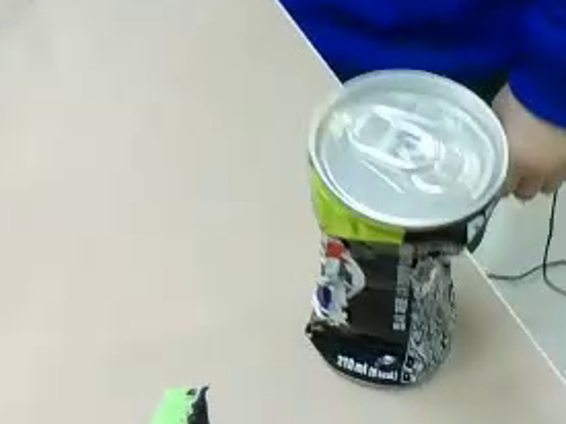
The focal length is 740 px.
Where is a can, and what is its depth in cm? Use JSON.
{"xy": [408, 149], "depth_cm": 19.1}
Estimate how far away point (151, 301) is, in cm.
28.1
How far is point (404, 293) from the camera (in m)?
0.227
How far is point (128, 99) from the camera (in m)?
0.355
